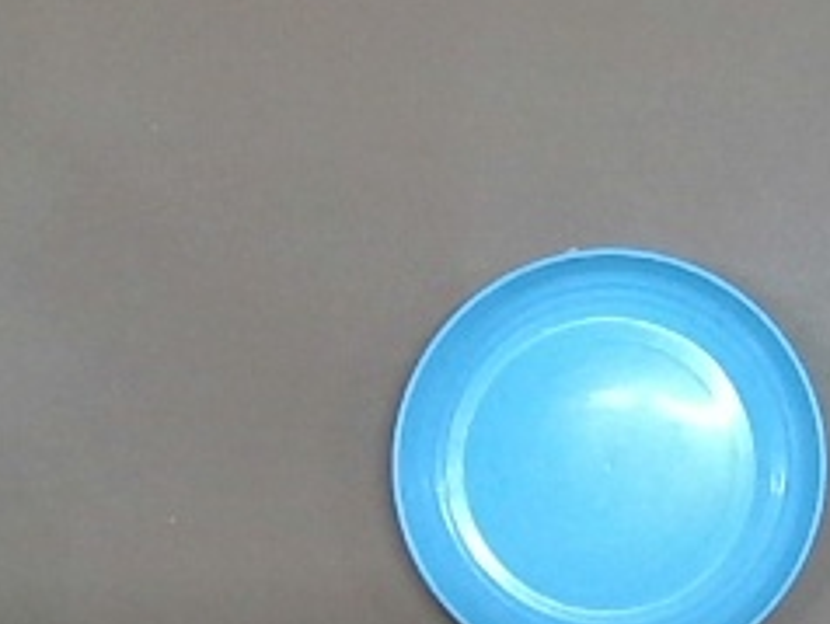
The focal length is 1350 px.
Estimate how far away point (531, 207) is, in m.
0.643
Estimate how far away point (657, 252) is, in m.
0.625
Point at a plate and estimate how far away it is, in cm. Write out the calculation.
Location: (612, 434)
Edges: (395, 467), (824, 467)
Span in pixels = 824 - 395 = 429 px
Physical span ≈ 19.7 cm
Distance = focal length * physical span / span in pixels = 1350 * 19.7 / 429 = 62.0 cm
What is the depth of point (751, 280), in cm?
64.0
